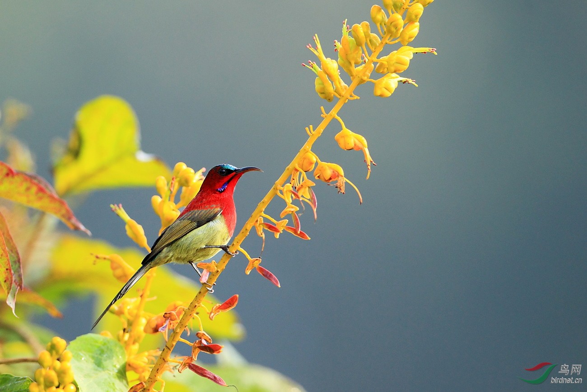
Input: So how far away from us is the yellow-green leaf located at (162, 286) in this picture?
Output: Somewhere near 49.7 cm.
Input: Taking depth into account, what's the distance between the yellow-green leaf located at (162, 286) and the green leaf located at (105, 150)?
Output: ~8.6 cm
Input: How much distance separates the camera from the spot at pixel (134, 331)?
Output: About 36.5 cm from the camera.
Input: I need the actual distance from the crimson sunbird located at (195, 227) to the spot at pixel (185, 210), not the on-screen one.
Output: approx 0.9 cm
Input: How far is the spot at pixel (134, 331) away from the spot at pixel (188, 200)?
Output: About 6.5 cm, straight-line.
